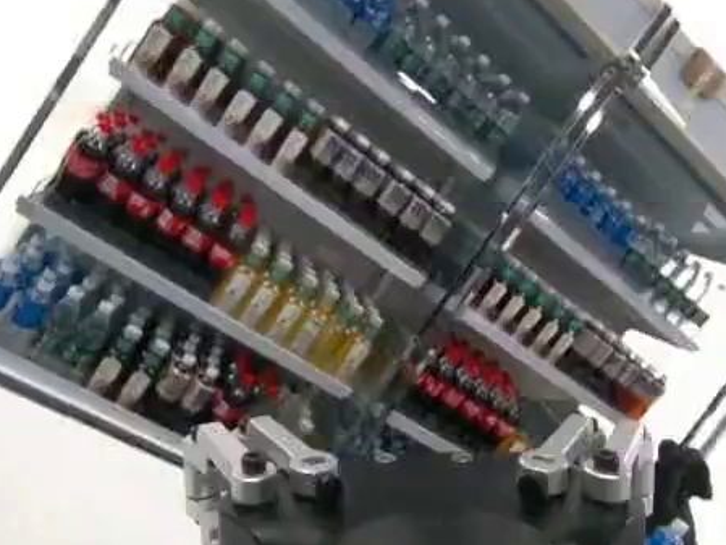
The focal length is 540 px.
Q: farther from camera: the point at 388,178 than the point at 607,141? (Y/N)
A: N
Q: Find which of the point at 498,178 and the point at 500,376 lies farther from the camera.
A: the point at 500,376
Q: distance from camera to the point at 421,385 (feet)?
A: about 5.0ft
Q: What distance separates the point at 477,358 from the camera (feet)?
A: about 5.5ft
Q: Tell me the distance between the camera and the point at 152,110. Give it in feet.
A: about 4.9ft
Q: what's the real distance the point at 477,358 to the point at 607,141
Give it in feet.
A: about 2.6ft
